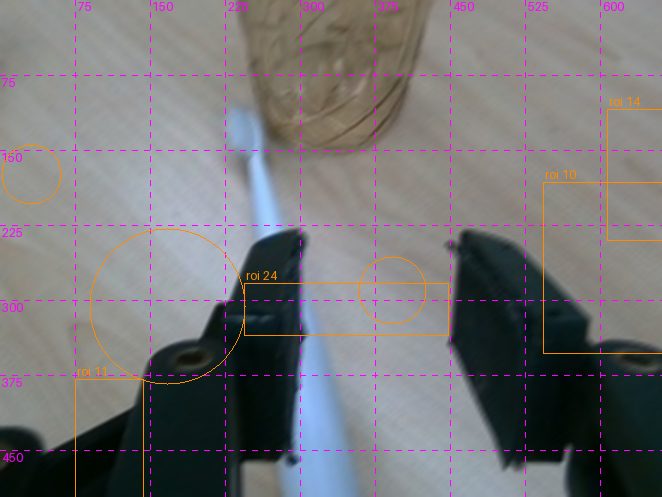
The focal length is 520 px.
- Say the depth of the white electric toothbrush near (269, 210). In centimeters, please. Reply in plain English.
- 21.8 centimetres.
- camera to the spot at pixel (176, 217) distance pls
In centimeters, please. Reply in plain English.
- It's roughly 22.4 centimetres from the lens.
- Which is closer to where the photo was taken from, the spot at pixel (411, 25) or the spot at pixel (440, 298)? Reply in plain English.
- The spot at pixel (411, 25) is closer.
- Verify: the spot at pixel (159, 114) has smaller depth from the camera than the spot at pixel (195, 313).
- no
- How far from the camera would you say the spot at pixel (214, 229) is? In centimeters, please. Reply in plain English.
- 22.2 centimetres or so.
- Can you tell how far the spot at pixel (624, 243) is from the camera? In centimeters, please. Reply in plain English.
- 22.4 centimetres.
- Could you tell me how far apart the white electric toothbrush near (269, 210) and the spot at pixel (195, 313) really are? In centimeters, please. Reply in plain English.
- They're about 5.2 centimetres apart.
